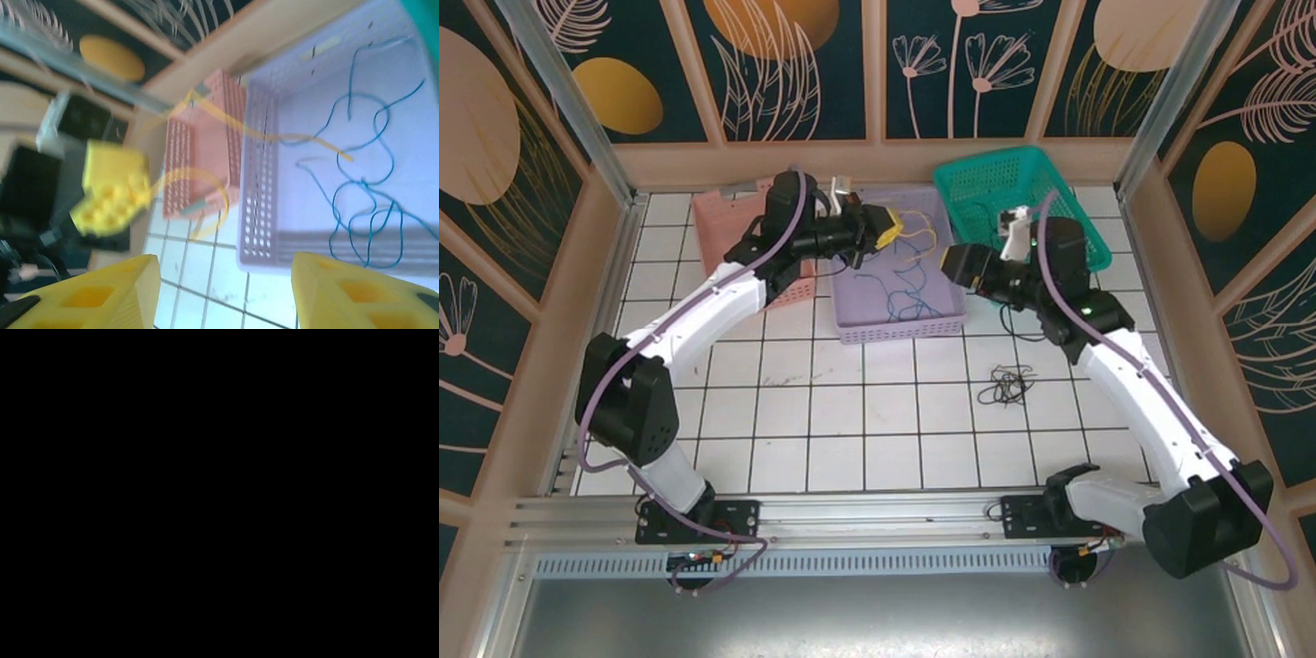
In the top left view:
If you stretched a string from the purple basket at 257,206 straight to point 74,279, how long would it be?

36.7 centimeters

Estimate the distance that separates point 396,159 and point 299,60.

21.4 centimeters

Compute the depth of the purple basket at 257,206 in camera coordinates.

42.4 centimeters

